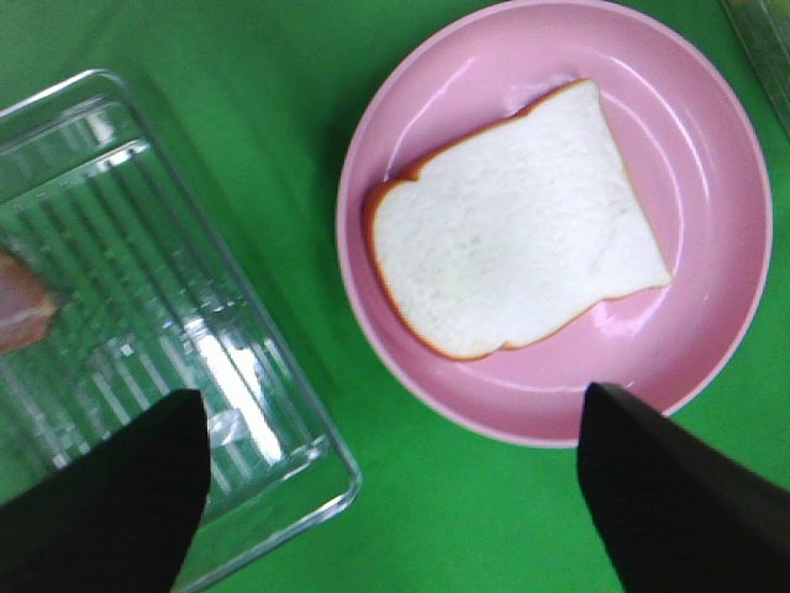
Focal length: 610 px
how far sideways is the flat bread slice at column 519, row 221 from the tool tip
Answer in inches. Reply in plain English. The arm's lateral step to align the jaws with the flat bread slice at column 519, row 221 is 2.4 in to the right.
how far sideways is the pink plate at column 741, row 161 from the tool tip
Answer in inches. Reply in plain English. The arm's lateral step to align the jaws with the pink plate at column 741, row 161 is 6.8 in to the right.
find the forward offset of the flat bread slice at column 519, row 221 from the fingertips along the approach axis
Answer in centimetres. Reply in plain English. The forward offset of the flat bread slice at column 519, row 221 from the gripper's fingertips along the approach axis is 16.6 cm.
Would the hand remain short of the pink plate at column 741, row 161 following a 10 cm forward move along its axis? Yep.
